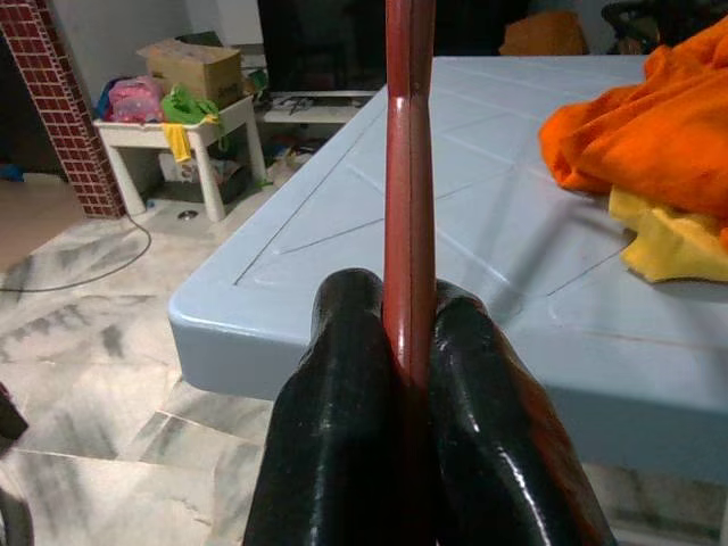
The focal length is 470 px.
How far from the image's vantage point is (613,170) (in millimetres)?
258

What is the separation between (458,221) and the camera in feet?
0.914

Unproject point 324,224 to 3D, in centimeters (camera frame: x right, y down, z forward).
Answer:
(-2.6, -2.8, 27.9)

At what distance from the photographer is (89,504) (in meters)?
0.910

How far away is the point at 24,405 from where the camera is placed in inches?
43.97

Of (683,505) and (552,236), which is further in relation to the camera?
(683,505)

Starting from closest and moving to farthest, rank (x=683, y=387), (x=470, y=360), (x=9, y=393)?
1. (x=470, y=360)
2. (x=683, y=387)
3. (x=9, y=393)

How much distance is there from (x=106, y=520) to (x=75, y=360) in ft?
1.711

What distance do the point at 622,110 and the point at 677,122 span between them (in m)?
0.040

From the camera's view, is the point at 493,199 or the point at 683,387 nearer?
the point at 683,387

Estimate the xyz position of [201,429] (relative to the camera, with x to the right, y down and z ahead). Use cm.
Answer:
(-37.4, 35.8, 103.2)

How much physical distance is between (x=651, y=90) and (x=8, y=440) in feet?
4.387

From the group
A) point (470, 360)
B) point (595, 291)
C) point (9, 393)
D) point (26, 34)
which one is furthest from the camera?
point (26, 34)

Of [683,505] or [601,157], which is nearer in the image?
[601,157]

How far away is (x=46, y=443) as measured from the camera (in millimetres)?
1026

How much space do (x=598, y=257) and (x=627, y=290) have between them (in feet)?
0.095

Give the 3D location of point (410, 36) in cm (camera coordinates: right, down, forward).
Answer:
(0.8, -4.6, 8.9)

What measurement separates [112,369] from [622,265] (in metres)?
1.293

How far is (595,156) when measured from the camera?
10.53 inches

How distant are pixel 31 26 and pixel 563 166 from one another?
1.926m

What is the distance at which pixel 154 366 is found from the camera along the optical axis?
3.963ft

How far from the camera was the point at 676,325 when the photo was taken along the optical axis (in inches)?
7.62

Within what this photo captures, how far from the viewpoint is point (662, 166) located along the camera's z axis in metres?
0.232
